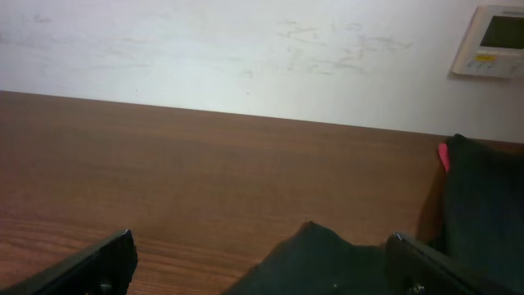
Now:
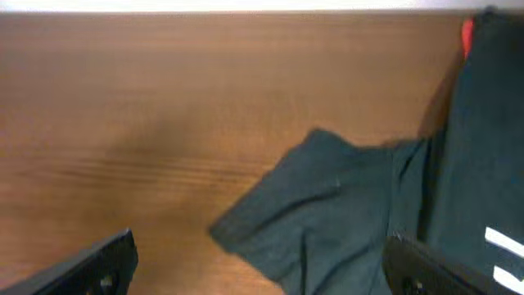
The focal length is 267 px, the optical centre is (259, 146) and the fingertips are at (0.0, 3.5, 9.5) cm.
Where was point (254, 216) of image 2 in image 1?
out of view
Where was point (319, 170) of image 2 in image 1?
[314, 267]
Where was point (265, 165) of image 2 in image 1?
[253, 259]
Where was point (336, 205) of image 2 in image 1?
out of view
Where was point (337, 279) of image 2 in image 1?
out of view
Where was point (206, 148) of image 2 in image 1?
[192, 235]
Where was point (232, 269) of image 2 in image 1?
out of view
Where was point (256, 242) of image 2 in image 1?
out of view
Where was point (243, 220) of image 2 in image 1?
out of view
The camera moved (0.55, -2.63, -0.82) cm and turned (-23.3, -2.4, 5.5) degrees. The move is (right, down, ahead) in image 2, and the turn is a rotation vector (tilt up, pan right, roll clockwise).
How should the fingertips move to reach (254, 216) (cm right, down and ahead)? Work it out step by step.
Match in image 1: out of view, so can't triangulate
Depth by eye ≈ 29.1 cm
Right of the camera = (x - centre x) · depth / focal length = (254 - 259) · 29.1 / 267 = -0.5 cm
Down from the camera = (y - centre y) · depth / focal length = (216 - 146) · 29.1 / 267 = 7.6 cm
From the fingertips = (right, down, depth) - fingertips = (-0.5, 7.6, 29.1) - (0.0, 3.5, 9.5) = (-0.5, 4.1, 19.6) cm
Between the fingers? no
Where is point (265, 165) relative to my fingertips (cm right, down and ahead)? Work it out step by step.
Match in image 1: (253, 259)
Lens distortion: small
Corrected for the turn = (253, 259) rotated by (23.3, 2.4, -5.5) degrees = (269, 144)
Disparity in y = 144 - 165 = -21 px
Pixels from centre = 144 - 146 = -2 px
Depth = (focal length · move down - pixels from centre · move ahead) / disparity = (267 · (-2.63) - (-2) · (-0.82)) / (-21) = (-702.21 - 1.64) / (-21) = -703.85 / (-21) = 33.5 cm
Right of the camera = (x - centre x) · depth / focal length = (265 - 259) · 33.5 / 267 = 0.8 cm
Down from the camera = (y - centre y) · depth / focal length = (165 - 146) · 33.5 / 267 = 2.4 cm
From the fingertips = (right, down, depth) - fingertips = (0.8, 2.4, 33.5) - (0.0, 3.5, 9.5) = (0.8, -1.1, 24.0) cm
Between the fingers? no
